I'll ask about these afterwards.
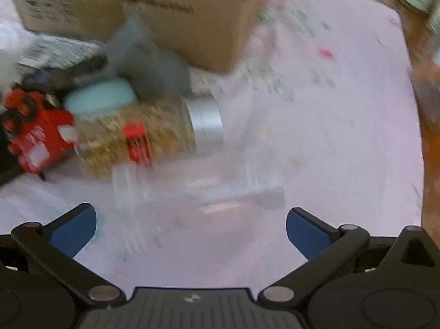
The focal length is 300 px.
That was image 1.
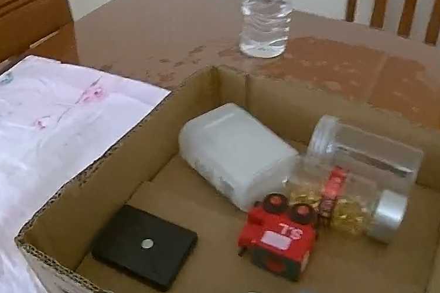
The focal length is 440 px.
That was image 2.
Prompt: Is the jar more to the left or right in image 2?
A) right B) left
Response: A)

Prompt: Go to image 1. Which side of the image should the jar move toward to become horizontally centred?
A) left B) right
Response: B)

